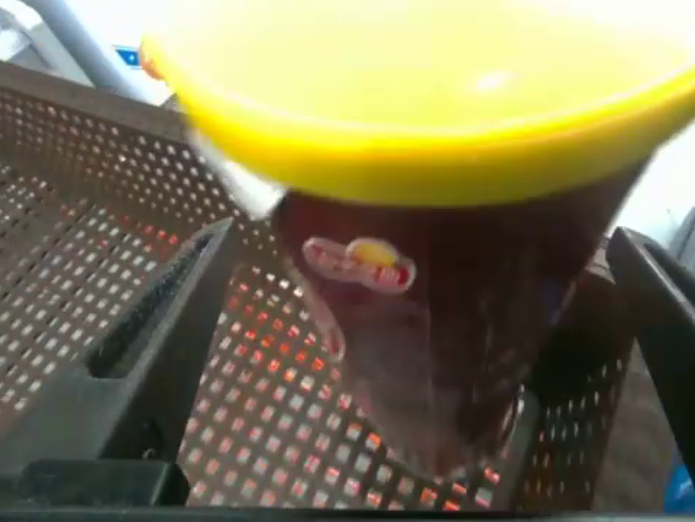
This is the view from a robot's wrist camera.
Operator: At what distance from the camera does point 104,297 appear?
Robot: 34.4 cm
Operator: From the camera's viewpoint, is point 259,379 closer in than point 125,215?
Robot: Yes
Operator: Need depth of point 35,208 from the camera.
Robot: 40.0 cm
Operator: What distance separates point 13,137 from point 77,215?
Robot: 7.8 cm
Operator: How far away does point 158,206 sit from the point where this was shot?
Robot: 34.4 cm
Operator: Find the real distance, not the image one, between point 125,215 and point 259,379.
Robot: 17.7 cm
